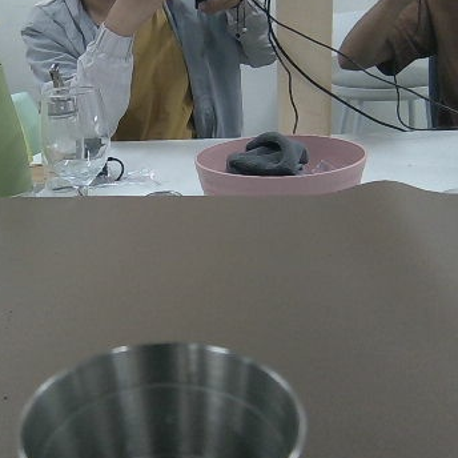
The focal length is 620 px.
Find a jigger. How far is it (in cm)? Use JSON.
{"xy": [153, 442], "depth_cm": 12.6}
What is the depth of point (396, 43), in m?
1.450
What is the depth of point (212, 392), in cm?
12.3
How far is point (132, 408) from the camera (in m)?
0.125
